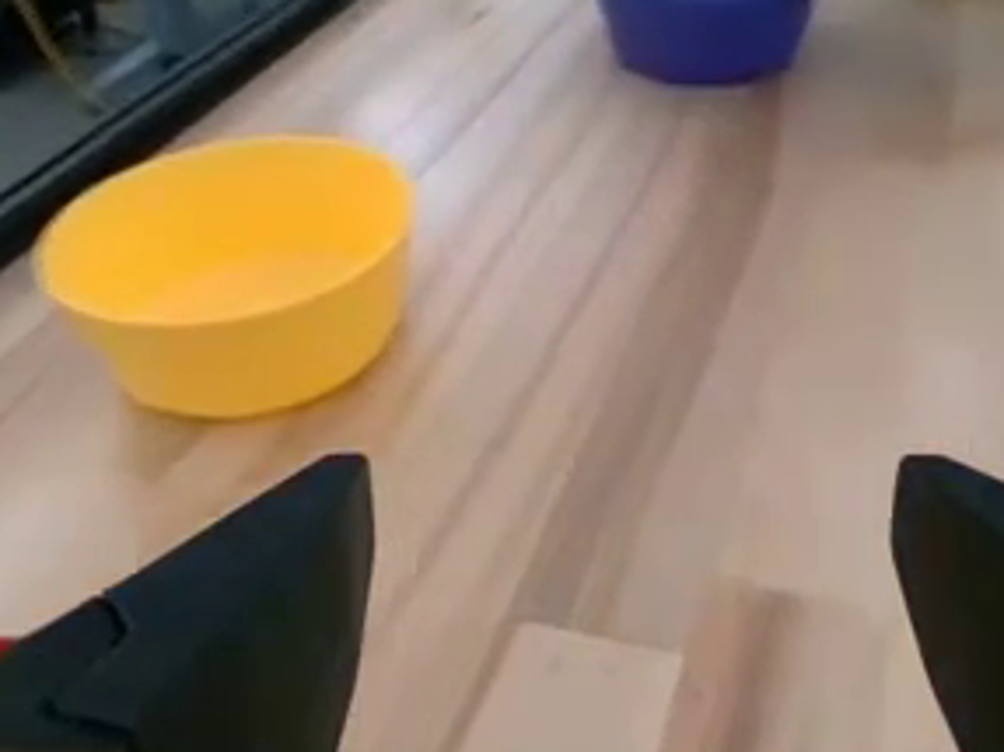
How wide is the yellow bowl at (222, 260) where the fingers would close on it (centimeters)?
10.8 cm
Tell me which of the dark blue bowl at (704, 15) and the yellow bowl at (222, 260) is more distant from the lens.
the dark blue bowl
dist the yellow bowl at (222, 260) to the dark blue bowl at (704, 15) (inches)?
10.0 in
